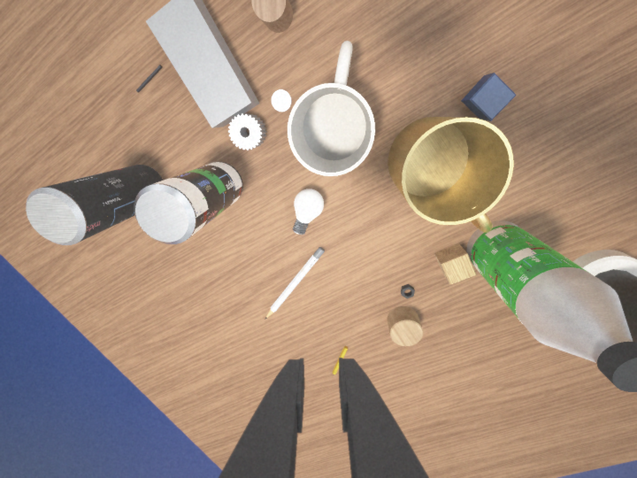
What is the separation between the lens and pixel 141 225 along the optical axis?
253mm

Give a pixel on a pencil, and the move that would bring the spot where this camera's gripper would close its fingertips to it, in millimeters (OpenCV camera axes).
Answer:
(295, 281), offset (-32, 2, 281)

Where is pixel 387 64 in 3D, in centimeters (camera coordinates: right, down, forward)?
(7.0, -17.9, 30.8)

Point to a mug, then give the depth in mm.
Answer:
(332,124), 331 mm

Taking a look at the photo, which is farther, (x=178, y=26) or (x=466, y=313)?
(x=466, y=313)

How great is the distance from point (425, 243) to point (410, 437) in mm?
363

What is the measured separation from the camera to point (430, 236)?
375mm

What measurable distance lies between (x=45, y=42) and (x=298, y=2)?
282 millimetres

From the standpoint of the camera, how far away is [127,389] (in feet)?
5.321

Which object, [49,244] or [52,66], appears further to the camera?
[49,244]

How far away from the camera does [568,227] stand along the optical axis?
35.5cm

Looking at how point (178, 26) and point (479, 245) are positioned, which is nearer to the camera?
point (178, 26)

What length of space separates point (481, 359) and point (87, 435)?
2.360 m

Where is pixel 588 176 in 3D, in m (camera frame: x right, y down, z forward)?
(0.299, -0.069, 0.332)

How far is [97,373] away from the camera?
1597 millimetres

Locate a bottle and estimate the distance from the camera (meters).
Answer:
[556,300], 0.231 meters

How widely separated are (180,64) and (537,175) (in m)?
0.396

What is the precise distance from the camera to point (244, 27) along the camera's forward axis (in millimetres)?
307

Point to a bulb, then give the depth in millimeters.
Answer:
(306, 209), 338 millimeters

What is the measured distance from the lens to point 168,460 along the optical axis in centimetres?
183.9

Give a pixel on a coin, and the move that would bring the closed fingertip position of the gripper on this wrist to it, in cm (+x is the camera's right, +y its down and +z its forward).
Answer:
(281,100), offset (-4.1, -20.6, 20.3)

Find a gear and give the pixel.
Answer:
(241,131)

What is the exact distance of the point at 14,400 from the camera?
5.724 ft
